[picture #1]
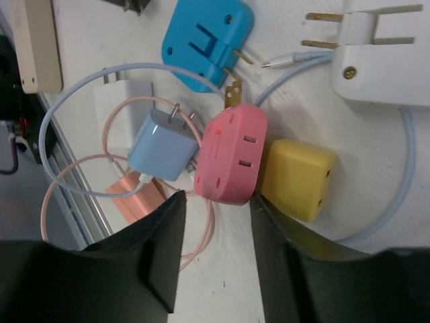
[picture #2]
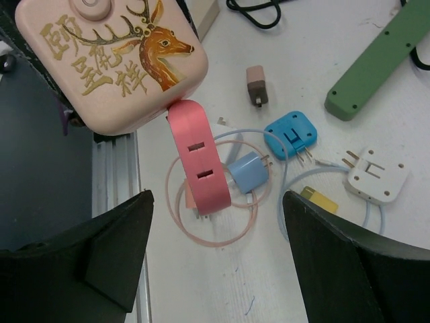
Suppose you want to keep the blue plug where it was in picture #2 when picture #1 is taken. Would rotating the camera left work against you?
No.
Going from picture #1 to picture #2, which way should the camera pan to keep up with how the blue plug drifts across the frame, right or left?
Right.
